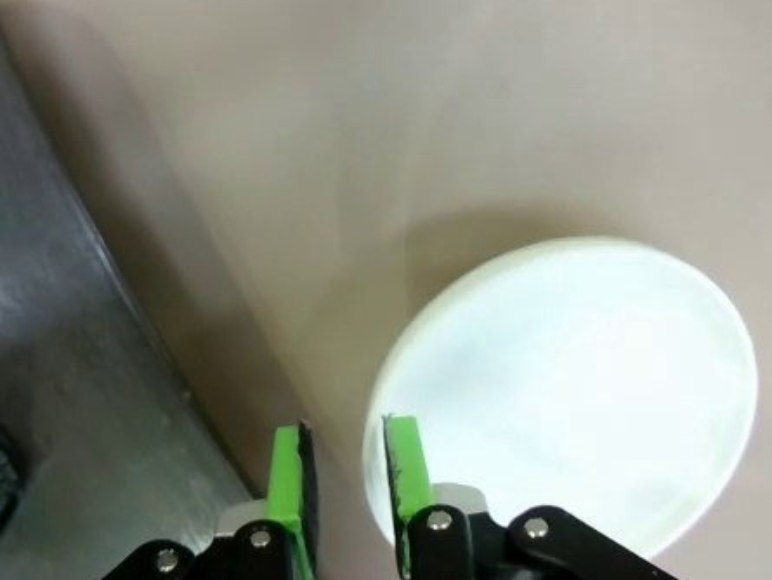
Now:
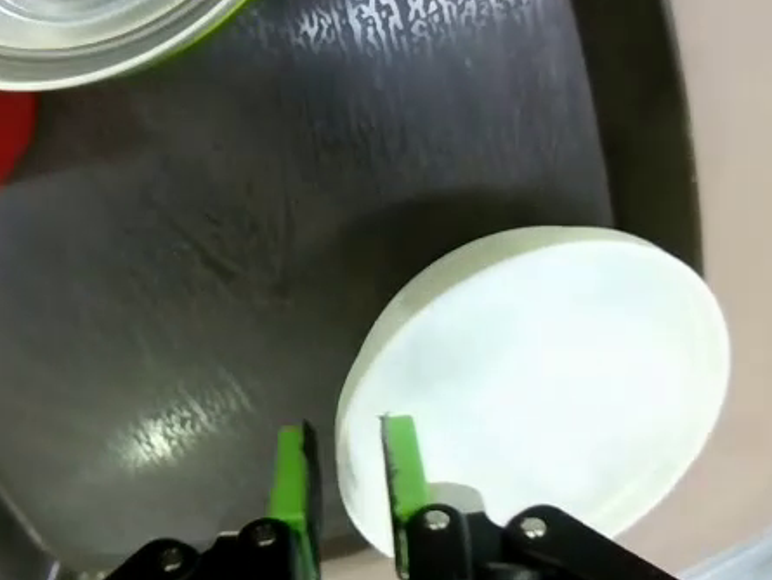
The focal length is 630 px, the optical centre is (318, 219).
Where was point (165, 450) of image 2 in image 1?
out of view
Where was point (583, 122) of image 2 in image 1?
hidden
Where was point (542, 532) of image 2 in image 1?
on the gripper
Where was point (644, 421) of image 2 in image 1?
out of view
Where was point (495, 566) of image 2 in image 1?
on the gripper
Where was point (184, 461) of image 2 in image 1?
out of view
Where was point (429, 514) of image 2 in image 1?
on the gripper
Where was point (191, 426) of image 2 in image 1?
out of view
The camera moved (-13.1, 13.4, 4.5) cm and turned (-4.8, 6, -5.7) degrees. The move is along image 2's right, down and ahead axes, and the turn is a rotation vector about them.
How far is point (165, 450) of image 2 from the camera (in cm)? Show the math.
Match in image 1: out of view, so can't triangulate
Depth by eye: about 21.1 cm
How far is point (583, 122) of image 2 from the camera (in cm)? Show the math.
Match in image 1: hidden, so can't triangulate
Depth by eye: about 17.5 cm
